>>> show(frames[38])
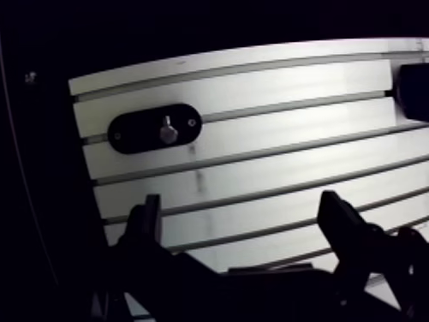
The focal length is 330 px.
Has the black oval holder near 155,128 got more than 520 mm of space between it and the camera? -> No
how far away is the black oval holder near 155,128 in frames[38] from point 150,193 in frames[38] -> 78 mm
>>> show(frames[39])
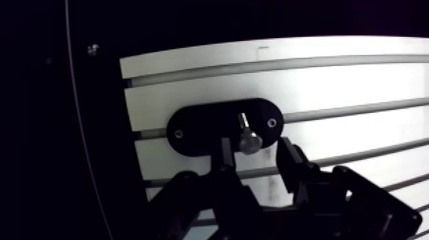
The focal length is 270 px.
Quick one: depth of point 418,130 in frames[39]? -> 245 mm
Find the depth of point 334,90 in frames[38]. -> 378 mm
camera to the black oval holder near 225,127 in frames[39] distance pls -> 226 mm
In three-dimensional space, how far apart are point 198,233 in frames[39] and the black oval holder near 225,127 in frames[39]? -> 124 mm
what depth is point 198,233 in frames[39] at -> 264 mm
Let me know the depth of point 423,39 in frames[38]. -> 381 mm
